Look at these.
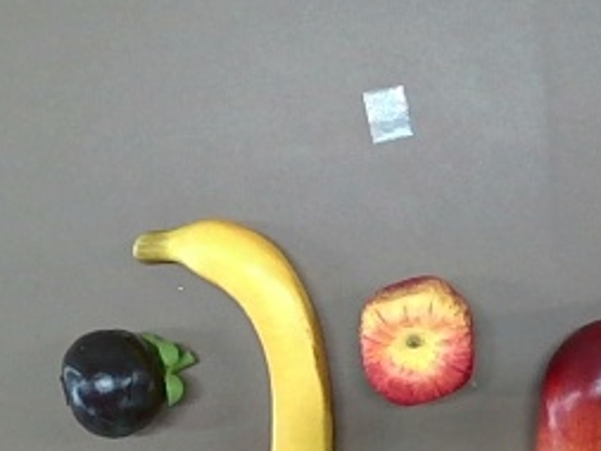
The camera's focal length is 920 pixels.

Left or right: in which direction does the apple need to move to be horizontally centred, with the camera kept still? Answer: left
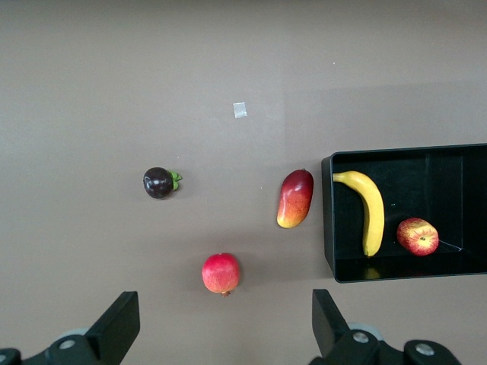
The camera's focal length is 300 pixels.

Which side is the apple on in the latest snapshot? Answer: right
